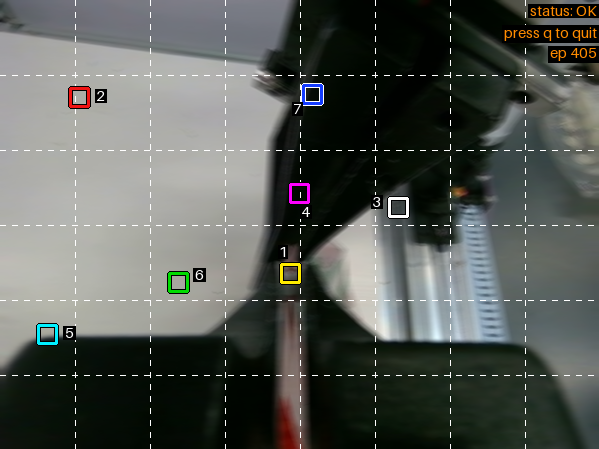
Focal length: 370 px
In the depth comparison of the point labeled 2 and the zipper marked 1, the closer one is the zipper marked 1.
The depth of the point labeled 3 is fifty-seven centimetres.
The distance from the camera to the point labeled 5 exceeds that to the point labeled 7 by thirty-two centimetres.
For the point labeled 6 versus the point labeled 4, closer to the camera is the point labeled 4.
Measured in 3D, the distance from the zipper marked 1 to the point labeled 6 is thirty-eight centimetres.
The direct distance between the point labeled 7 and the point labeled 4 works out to four centimetres.
